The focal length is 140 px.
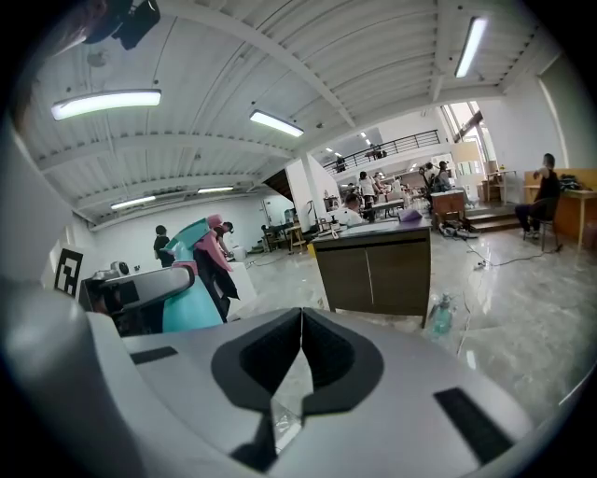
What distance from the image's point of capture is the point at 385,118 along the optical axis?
2213 mm

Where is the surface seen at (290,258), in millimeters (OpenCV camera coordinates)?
(-274, 542, 3687)

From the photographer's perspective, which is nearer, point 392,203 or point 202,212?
point 392,203

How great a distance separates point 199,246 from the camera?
0.159 m

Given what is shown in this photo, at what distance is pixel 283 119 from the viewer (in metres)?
2.231

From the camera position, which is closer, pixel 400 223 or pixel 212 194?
pixel 400 223

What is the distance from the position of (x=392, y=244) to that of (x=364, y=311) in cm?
60.0

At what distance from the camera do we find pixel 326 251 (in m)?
1.034

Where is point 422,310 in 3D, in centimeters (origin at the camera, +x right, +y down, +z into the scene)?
(81.6, 49.0, 70.8)

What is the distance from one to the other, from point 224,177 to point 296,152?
2.316 metres

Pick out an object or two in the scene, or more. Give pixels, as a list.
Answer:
- bottle [193,309]

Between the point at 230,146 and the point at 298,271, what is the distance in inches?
112.72

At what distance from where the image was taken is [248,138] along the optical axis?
2.560 m

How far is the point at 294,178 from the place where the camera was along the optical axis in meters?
4.491

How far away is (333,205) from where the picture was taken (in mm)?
4355

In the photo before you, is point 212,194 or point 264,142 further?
point 212,194

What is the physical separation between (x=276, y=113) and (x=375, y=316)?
10.662ft

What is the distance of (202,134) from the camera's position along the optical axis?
1.888m
